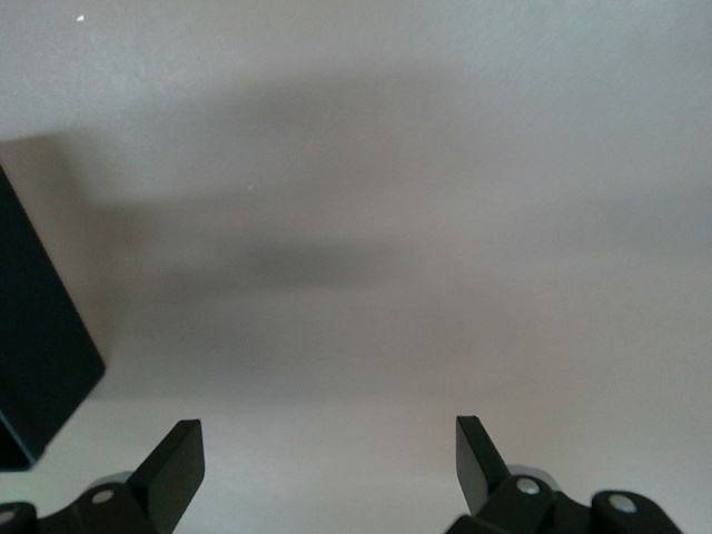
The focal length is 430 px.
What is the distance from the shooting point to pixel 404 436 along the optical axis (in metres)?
0.397

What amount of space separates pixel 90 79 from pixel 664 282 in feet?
1.393

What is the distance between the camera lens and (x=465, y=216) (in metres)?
0.300

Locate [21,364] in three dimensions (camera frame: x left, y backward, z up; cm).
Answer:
(25.5, -32.3, -7.2)

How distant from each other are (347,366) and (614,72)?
0.282 m

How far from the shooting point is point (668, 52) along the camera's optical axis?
0.243 m

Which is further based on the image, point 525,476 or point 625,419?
point 625,419

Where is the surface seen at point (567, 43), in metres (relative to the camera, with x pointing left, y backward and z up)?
(-0.122, -0.248, 0.131)

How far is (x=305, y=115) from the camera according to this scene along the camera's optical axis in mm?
285

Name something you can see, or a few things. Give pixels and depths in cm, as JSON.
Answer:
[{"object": "box", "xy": [35, 345], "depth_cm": 33.6}]

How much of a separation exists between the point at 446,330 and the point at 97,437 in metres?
0.395

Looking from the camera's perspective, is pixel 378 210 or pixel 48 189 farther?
pixel 48 189

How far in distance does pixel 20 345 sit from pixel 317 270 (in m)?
0.232

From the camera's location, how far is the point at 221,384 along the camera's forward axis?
0.400m

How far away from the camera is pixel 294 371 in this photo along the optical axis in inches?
15.01

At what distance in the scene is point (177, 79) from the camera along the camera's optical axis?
287mm

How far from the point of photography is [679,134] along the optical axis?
0.852 feet
